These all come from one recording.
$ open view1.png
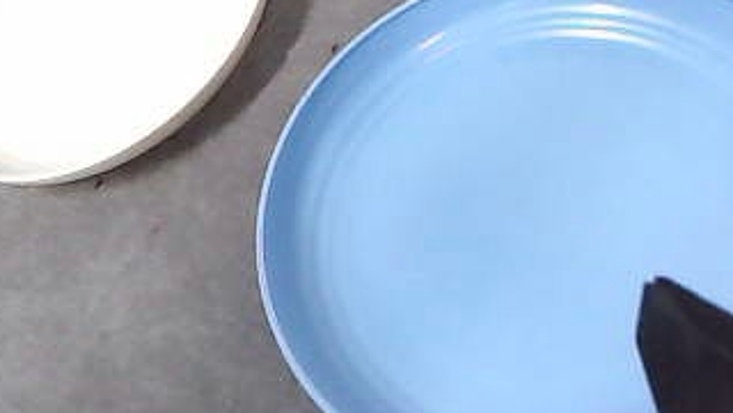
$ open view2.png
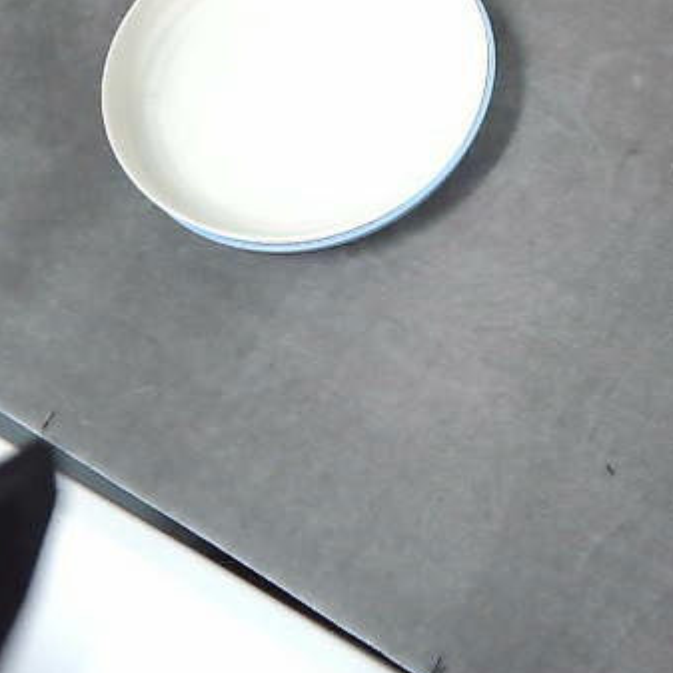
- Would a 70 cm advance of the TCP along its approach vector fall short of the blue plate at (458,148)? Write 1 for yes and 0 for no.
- 0
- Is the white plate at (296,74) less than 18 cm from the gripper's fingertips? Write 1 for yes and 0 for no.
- 0
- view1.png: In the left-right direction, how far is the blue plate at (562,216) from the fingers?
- In the left-right direction, the blue plate at (562,216) is displaced from the claw by 10.4 cm to the right.
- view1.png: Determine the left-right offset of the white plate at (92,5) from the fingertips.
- The side offset from the fingertips to the white plate at (92,5) works out to 8.5 cm to the left.
